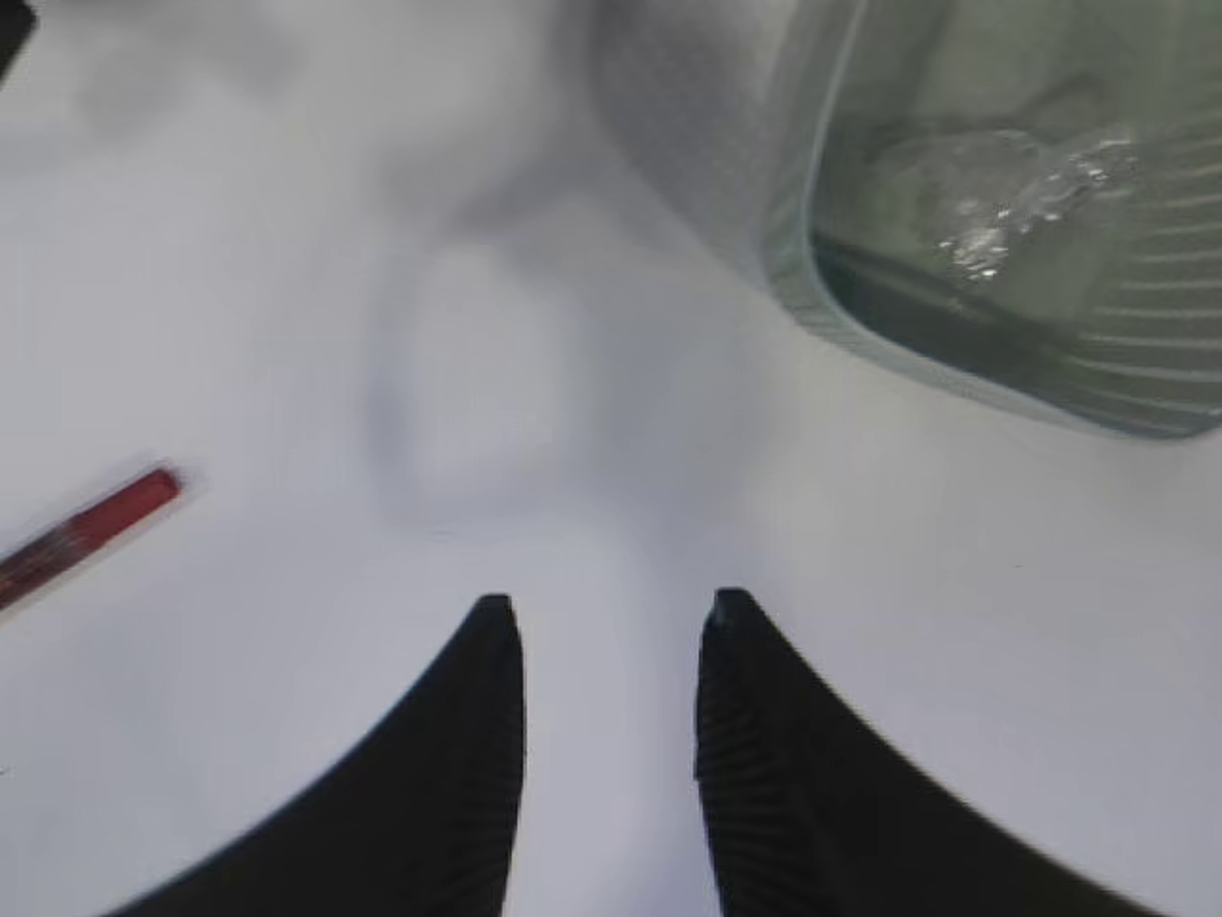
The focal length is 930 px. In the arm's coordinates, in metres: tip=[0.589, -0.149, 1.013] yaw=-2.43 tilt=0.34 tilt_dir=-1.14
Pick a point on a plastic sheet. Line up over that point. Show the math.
Plastic sheet: at (991, 190)
Spot straight below the gripper: (536, 433)
Error right in the picture ≈ 0.151 m
Error up in the picture ≈ 0.081 m
Picture right, in the arm's axes = (cos(yaw), sin(yaw)) = (cos(-2.43), sin(-2.43)) = (-0.757, -0.653)
Picture up, in the arm's axes = (-sin(yaw), cos(yaw)) = (0.653, -0.757)
Move = error right × picture right + error up × picture up = 0.151 × (-0.757, -0.653) + 0.081 × (0.653, -0.757) = (-0.061, -0.160) m
Goal = tip + move = (0.589, -0.149) + (-0.061, -0.160) = (0.528, -0.309) m
Length of the move = √((-0.061)² + (-0.160)²) = 0.171 m
Lined up before moving (within 0.02 m)? 0.171 ≥ 0.02, so no
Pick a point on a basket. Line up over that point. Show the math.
Basket: at (917, 323)
Spot straight below the gripper: (536, 433)
Error right in the picture ≈ 0.142 m
Error up in the picture ≈ 0.037 m
Picture right, in the arm's axes = (cos(yaw), sin(yaw)) = (cos(-2.43), sin(-2.43)) = (-0.757, -0.653)
Picture up, in the arm's axes = (-sin(yaw), cos(yaw)) = (0.653, -0.757)
Move = error right × picture right + error up × picture up = 0.142 × (-0.757, -0.653) + 0.037 × (0.653, -0.757) = (-0.083, -0.121) m
Goal = tip + move = (0.589, -0.149) + (-0.083, -0.121) = (0.506, -0.270) m
Length of the move = √((-0.083)² + (-0.121)²) = 0.147 m
Lined up before moving (within 0.02 m)? 0.147 ≥ 0.02, so no
